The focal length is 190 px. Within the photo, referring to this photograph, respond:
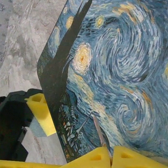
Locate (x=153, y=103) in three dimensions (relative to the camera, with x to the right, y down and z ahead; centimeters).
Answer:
(3.3, 1.0, 8.6)

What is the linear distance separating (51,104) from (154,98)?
102mm

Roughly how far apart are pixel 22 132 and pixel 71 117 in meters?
0.09

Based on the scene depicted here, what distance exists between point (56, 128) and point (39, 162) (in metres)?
0.22

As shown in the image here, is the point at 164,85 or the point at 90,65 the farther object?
the point at 90,65

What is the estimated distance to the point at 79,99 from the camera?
13.6cm

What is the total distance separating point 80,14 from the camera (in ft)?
0.48

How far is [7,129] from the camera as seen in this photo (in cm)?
19.1

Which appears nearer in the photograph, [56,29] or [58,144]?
[56,29]

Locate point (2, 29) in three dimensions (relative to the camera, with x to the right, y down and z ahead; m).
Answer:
(-0.262, -0.176, 0.647)

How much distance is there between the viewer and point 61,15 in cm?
17.1

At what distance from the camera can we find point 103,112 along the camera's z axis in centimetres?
11.3

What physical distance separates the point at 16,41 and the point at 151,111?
492 millimetres

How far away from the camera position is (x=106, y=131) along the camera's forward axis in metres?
0.11

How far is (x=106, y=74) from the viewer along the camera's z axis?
115 mm

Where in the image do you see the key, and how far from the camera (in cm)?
[99, 133], 11.1 cm

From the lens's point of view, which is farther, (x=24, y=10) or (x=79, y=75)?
(x=24, y=10)

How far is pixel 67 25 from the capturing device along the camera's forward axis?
160mm
